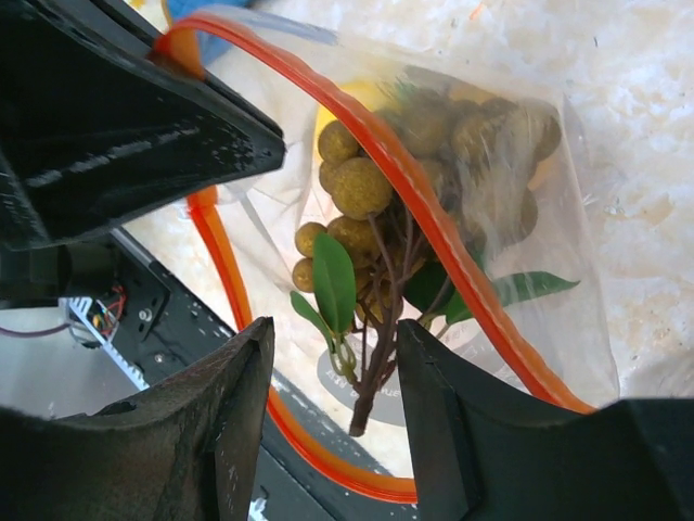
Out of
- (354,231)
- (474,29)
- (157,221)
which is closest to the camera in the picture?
(354,231)

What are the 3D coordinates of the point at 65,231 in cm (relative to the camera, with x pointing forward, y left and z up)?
(12.2, 8.1, 0.9)

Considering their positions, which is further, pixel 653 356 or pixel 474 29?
pixel 474 29

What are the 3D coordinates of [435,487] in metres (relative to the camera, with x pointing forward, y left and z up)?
(0.090, -0.019, -0.048)

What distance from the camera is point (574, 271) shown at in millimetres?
293

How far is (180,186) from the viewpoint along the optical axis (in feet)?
0.455

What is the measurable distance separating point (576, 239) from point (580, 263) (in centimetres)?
1.7

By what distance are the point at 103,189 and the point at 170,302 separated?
0.366 metres

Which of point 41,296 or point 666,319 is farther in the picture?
point 41,296

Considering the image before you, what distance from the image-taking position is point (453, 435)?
7.6cm

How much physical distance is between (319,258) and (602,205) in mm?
219

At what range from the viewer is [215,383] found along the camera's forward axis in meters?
0.086

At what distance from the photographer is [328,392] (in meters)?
0.380

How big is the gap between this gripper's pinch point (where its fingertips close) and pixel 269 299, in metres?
0.270

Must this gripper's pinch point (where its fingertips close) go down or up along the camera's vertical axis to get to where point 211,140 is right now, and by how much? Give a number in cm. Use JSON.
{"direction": "up", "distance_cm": 5.9}

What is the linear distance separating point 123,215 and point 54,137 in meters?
0.030

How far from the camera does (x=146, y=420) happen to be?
61 millimetres

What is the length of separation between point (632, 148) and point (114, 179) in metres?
0.312

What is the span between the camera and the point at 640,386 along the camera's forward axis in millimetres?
280

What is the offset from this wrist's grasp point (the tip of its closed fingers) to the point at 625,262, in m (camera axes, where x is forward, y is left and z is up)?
(0.136, -0.192, 0.021)

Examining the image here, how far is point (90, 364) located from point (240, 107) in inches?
19.73

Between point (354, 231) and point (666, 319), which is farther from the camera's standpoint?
point (666, 319)

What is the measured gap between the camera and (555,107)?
30.5cm

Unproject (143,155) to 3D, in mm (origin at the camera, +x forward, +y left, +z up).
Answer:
(124, 60, 32)

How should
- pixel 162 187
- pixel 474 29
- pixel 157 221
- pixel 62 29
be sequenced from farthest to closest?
pixel 157 221
pixel 474 29
pixel 162 187
pixel 62 29

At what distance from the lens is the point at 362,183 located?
0.604ft

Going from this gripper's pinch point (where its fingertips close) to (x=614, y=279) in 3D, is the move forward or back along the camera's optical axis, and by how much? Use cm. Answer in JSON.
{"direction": "forward", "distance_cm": 13.9}
